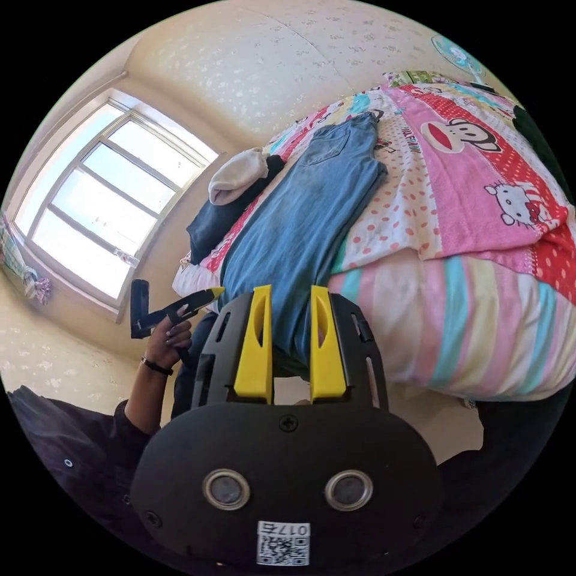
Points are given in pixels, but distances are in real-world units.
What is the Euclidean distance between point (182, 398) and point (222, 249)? About 17.2 inches.
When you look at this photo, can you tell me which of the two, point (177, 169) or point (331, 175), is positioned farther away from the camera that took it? Point (177, 169).
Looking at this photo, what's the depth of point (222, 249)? About 19.7 inches.
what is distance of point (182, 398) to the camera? About 11.6 inches.
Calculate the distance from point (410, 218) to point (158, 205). About 78.2 inches.
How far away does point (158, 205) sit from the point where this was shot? About 49.0 inches.
